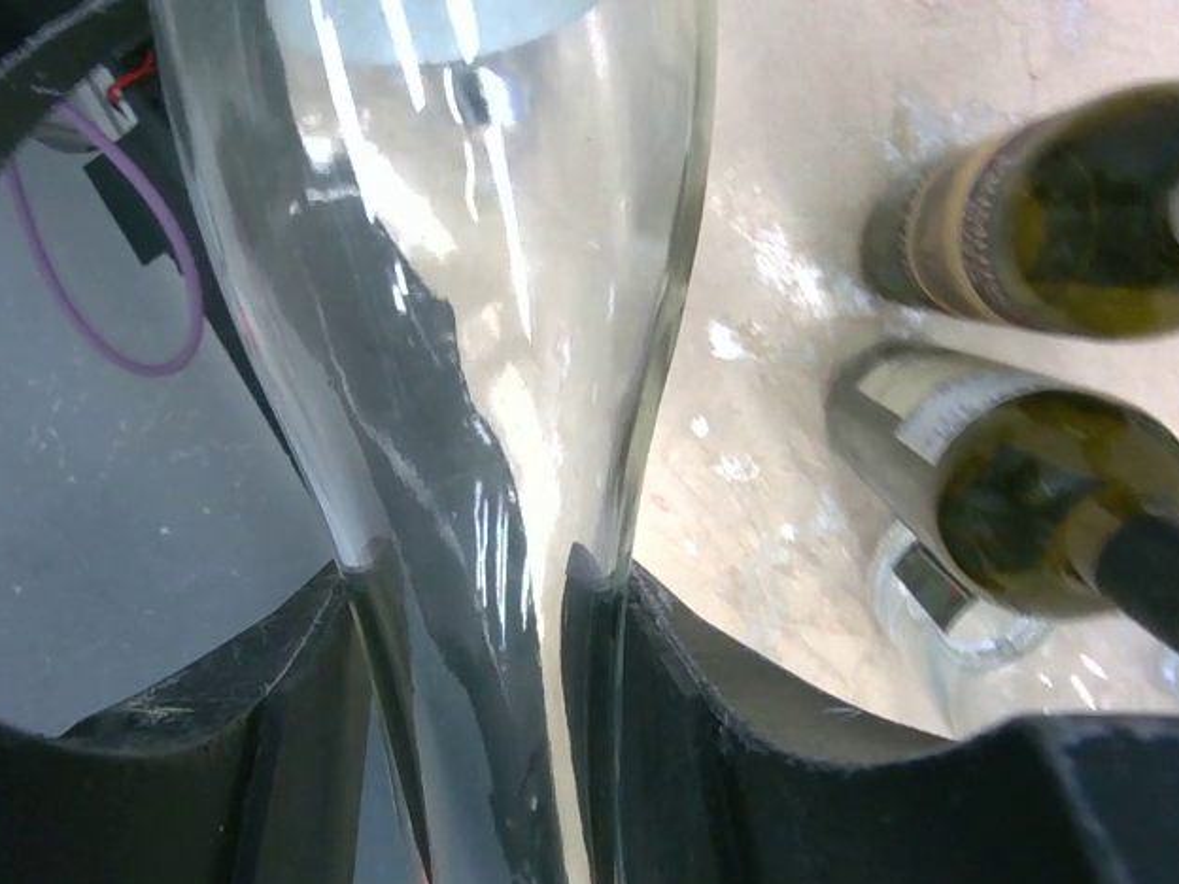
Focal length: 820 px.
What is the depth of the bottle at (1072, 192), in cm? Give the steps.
Actual size: about 6.5 cm
Opposite edges: (1072, 108), (1072, 333)
Size in pixels = 333 - 108 = 225 px
Distance = focal length * actual size / size in pixels = 820 * 6.5 / 225 = 23.7 cm
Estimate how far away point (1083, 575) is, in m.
0.218
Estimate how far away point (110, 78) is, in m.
0.459
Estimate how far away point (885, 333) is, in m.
0.425
